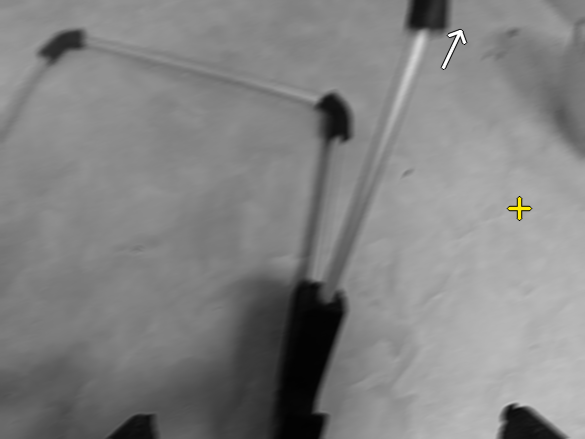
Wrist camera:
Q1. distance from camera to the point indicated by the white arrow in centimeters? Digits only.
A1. 29.0

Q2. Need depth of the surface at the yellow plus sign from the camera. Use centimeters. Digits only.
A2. 22.6

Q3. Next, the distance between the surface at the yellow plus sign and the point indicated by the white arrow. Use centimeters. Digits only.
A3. 14.6

